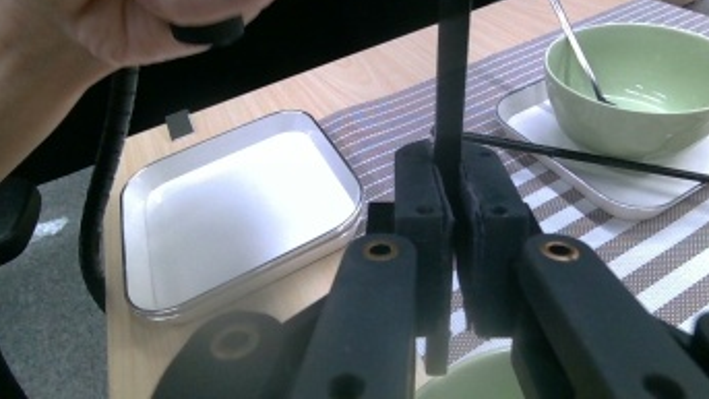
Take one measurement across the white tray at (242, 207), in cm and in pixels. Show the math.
True size ≈ 15.1 cm
Edges: (124, 259), (348, 166)
Size in the image = √((348 − 124)² + (259 − 166)²) = 243 px
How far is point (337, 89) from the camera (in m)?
0.45
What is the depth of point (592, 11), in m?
0.52
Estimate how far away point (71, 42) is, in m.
0.16
